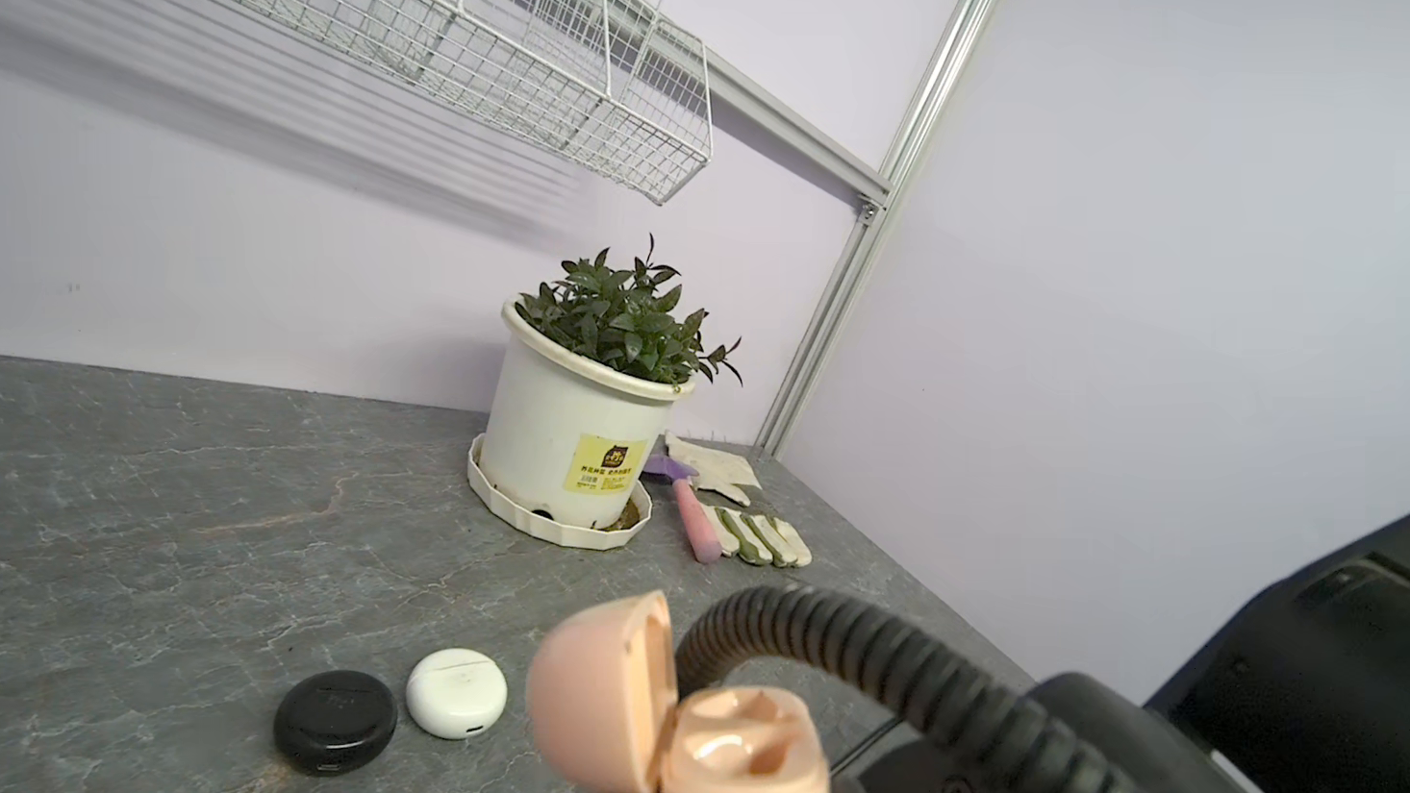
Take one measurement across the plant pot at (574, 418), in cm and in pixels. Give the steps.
Real size ~ 13.2 cm
Edge pixels: (524, 507), (592, 359)
Size in the image = sqrt((592 - 524)**2 + (507 - 359)**2) = 163 px
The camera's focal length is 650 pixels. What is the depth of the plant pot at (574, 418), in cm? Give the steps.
Depth = focal length * real size / size in the image = 650 * 13.2 / 163 = 52.6 cm
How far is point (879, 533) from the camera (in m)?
0.914
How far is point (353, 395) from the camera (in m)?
0.586
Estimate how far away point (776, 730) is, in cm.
7.8
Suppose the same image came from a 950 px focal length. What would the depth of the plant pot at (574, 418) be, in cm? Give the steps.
Depth = focal length * real size / size in the image = 950 * 13.2 / 163 = 76.9 cm
